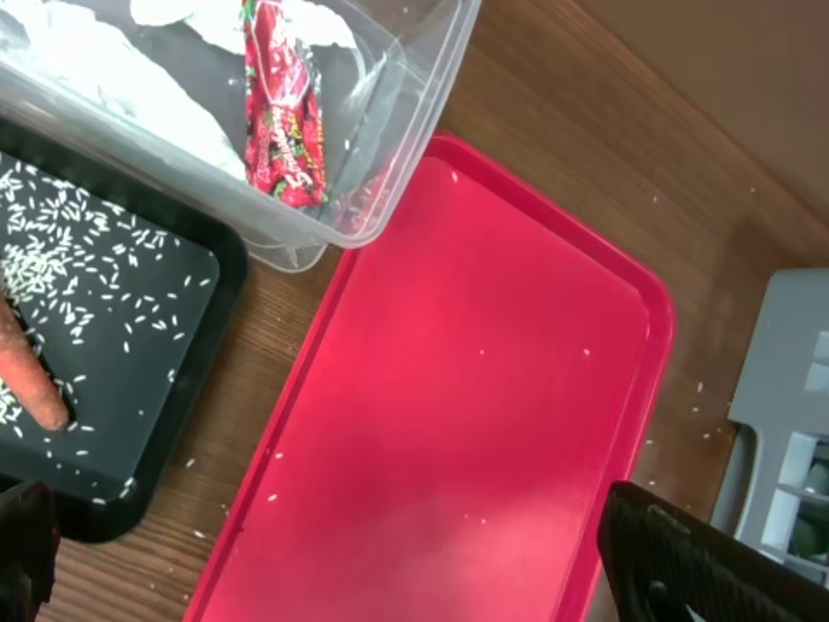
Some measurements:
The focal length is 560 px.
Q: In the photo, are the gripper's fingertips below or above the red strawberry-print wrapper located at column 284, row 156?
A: below
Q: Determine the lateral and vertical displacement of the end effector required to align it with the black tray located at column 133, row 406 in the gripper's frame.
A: 11.8 centimetres left, then 12.5 centimetres down
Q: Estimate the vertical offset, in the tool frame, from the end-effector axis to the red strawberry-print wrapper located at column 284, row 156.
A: 0.5 centimetres up
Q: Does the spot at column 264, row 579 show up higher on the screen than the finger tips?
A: no
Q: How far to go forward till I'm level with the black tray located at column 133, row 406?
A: around 20.5 centimetres
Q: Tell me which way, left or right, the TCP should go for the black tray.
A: left
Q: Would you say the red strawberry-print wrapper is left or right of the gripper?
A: left
